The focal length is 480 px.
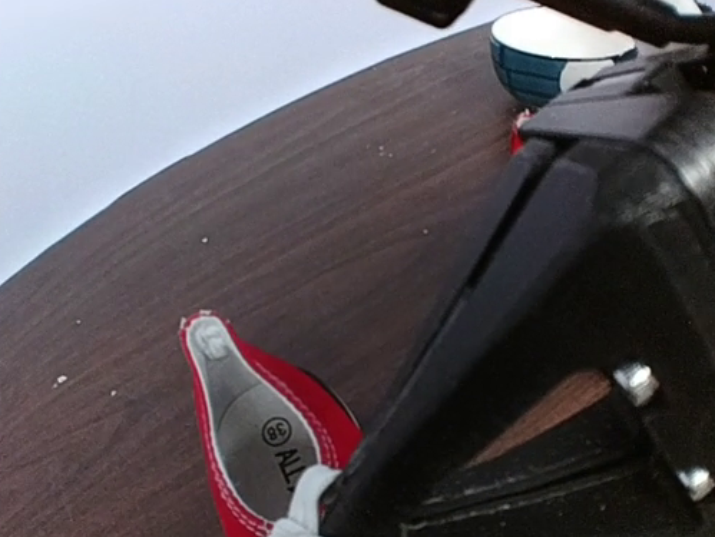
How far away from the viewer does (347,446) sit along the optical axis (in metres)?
0.143

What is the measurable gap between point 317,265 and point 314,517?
0.213 meters

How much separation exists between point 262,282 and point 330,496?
0.713 feet

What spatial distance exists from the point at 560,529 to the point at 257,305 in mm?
231

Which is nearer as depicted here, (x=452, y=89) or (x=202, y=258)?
(x=202, y=258)

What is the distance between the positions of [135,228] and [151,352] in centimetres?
13.9

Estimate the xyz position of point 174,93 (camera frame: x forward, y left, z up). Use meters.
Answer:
(0.410, 0.172, 0.163)

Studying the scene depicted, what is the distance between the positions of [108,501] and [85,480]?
2.4 cm

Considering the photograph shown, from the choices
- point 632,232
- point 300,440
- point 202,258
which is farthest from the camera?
point 202,258

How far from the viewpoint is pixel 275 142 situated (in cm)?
39.8

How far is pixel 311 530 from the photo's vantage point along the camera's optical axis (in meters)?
0.077

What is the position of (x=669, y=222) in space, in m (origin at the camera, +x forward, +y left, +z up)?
(0.035, -0.026, 0.004)

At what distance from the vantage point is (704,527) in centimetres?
4.9

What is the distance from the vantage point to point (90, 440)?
23.7 centimetres

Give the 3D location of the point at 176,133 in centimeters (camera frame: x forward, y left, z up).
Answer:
(42.9, 17.3, 12.9)

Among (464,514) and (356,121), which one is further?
(356,121)

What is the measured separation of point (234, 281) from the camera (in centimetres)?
29.3

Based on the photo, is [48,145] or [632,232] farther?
[48,145]

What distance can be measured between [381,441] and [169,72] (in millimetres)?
428

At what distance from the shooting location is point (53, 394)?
269 mm

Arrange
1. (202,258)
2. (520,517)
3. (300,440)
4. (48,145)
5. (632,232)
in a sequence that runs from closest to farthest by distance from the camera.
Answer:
(632,232) → (520,517) → (300,440) → (202,258) → (48,145)

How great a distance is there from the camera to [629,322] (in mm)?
40

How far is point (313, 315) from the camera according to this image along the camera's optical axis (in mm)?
259
